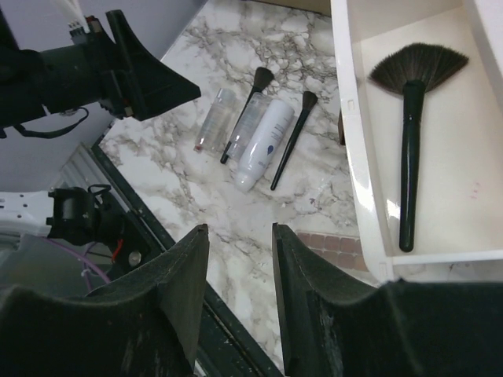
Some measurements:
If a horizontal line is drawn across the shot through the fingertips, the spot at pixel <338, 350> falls below it.
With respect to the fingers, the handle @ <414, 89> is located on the right.
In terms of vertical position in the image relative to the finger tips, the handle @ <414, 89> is further up.
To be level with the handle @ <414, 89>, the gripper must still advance 15.7 cm.
